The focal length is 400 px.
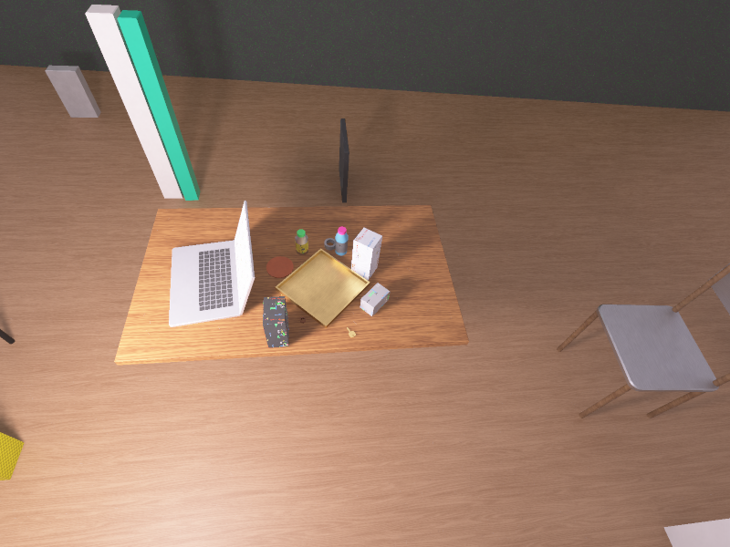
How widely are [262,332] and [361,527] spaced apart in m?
1.04

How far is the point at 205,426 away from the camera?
1.94m

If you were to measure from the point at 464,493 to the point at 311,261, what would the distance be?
1296 mm

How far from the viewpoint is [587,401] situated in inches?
85.41

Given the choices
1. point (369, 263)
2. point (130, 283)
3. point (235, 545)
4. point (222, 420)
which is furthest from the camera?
point (130, 283)

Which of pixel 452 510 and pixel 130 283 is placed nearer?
pixel 452 510

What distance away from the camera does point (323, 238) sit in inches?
63.51

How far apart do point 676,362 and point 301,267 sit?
1.74 meters

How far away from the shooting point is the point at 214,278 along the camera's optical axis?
144.3 centimetres

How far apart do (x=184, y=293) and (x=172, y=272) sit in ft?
0.36

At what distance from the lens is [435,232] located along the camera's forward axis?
168.0cm

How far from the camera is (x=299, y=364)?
216.8 cm

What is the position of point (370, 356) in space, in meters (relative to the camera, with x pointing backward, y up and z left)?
(-2.226, -0.463, -0.033)

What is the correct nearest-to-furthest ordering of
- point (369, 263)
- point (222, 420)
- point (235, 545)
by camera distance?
point (369, 263) → point (235, 545) → point (222, 420)

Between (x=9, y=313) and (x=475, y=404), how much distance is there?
258.7 cm

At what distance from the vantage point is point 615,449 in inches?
79.82

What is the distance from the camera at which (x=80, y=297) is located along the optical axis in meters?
2.30

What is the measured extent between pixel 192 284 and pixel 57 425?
46.40 inches

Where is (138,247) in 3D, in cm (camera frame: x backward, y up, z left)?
(-255.0, 16.5, 144.0)

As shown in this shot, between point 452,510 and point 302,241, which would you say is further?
point 452,510

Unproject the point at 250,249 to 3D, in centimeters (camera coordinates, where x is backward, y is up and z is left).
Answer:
(-128.5, 7.7, 36.7)

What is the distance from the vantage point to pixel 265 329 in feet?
3.98

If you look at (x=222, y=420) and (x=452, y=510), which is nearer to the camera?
(x=452, y=510)
